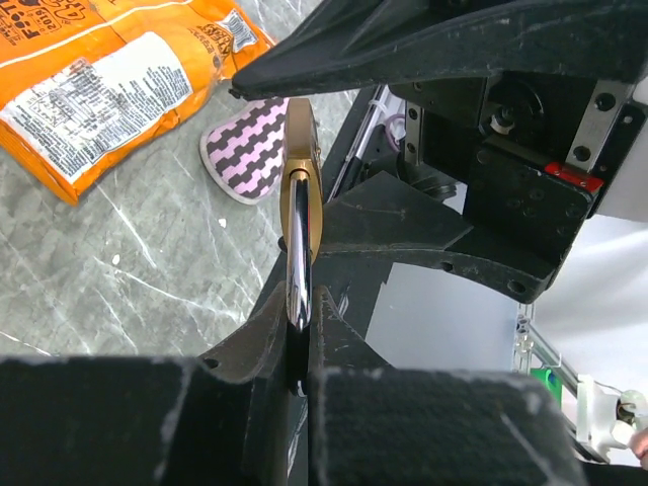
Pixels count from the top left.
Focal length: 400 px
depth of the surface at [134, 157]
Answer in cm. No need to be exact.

About 35 centimetres.

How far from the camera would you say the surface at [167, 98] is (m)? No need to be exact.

About 0.35 metres.

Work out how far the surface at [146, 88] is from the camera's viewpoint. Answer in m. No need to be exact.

About 0.34 metres.

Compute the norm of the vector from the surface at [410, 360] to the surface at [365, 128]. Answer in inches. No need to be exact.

About 13 inches.

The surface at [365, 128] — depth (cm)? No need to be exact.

About 58 centimetres.

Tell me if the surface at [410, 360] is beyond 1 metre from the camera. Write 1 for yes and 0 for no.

0

